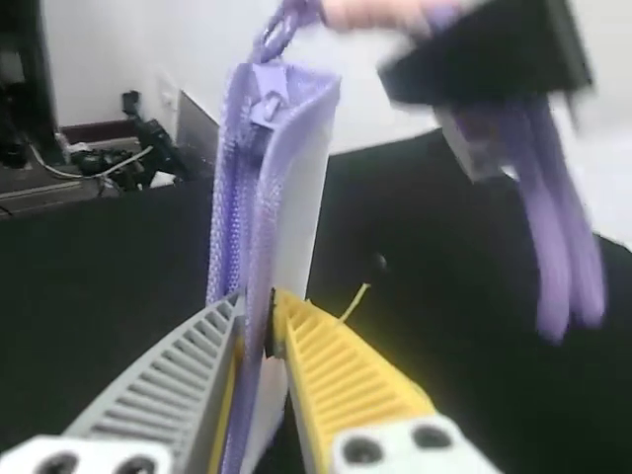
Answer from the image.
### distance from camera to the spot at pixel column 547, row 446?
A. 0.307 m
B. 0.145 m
A

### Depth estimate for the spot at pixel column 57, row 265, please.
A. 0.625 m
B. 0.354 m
B

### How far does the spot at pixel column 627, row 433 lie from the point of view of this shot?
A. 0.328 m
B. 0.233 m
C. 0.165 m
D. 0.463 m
A

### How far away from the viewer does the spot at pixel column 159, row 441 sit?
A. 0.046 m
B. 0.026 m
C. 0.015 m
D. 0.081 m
D

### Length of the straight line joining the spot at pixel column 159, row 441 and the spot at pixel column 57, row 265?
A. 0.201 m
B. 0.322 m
B

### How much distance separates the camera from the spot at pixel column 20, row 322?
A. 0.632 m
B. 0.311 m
B

